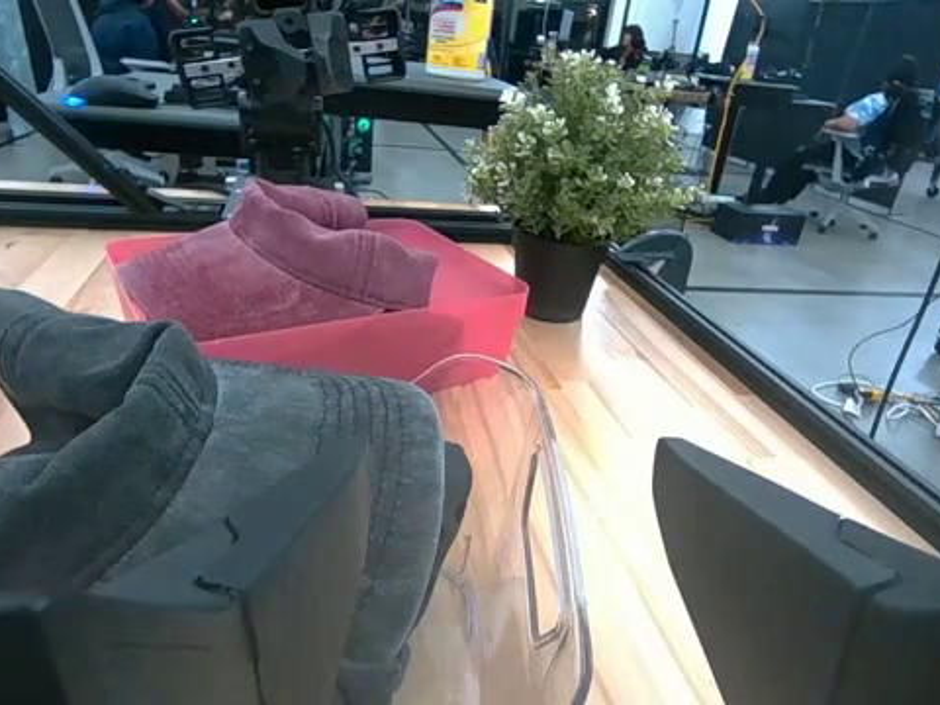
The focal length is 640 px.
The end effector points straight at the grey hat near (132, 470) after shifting 4.0 inches to the left and 1.3 inches down.
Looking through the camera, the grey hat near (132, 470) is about 6.8 inches away.
